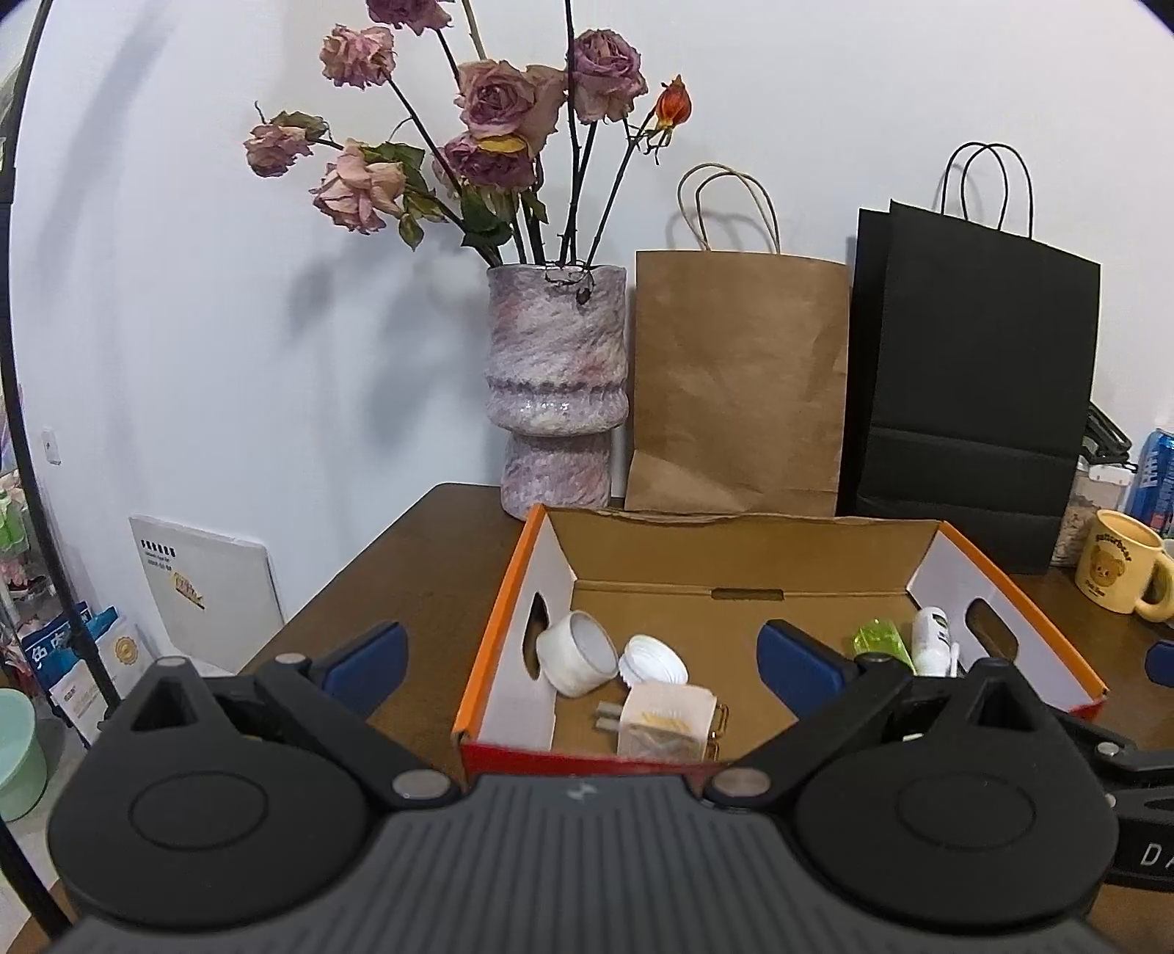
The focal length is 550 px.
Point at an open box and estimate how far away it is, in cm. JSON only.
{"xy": [734, 566], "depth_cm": 40.6}
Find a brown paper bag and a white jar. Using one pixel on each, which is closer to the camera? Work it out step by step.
Brown paper bag: at (738, 382), depth ≈ 48.2 cm
White jar: at (577, 654), depth ≈ 28.4 cm
Depths: 28.4 < 48.2
Closer: white jar
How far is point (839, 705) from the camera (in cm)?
7.7
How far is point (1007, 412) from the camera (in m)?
0.390
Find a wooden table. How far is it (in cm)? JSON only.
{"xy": [412, 558], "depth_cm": 46.0}
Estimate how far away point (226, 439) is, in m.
0.712
